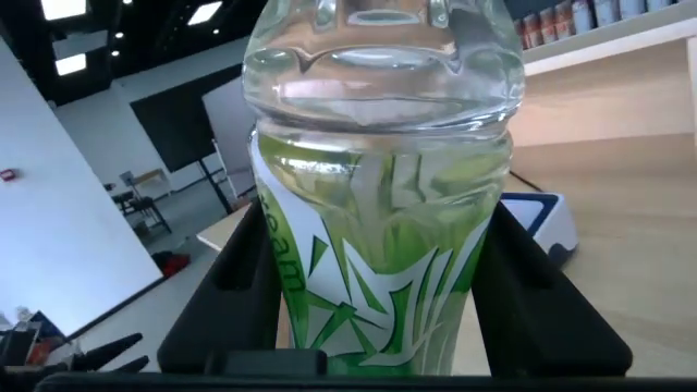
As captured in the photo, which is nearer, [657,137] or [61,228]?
[657,137]

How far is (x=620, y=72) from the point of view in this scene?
53.1 centimetres

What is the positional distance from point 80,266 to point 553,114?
3.70 metres

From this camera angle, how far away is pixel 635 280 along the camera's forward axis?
0.33m

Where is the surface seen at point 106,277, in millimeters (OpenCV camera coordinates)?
(-2140, 734, 3117)

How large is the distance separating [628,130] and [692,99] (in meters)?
0.08

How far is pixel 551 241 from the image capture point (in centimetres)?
36.1

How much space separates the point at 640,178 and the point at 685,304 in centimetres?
22.9

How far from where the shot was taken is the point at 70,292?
9.876 ft

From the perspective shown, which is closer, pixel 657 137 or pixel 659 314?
pixel 659 314

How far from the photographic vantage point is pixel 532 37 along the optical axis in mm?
1865

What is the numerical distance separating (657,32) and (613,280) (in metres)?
0.30

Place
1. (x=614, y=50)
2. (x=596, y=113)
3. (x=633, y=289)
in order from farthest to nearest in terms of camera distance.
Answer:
1. (x=596, y=113)
2. (x=614, y=50)
3. (x=633, y=289)

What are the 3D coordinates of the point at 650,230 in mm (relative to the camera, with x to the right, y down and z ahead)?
(326, 38, 377)

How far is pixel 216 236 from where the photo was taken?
1062 millimetres

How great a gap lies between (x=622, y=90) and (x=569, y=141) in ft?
0.39

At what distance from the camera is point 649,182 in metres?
0.44

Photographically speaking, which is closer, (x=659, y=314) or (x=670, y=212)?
(x=659, y=314)

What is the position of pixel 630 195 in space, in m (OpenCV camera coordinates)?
(0.354, 0.001, 0.440)

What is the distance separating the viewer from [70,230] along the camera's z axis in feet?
9.93

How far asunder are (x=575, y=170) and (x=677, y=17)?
0.718ft

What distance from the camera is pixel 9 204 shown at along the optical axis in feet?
9.14

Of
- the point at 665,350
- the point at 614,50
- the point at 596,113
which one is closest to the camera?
the point at 665,350
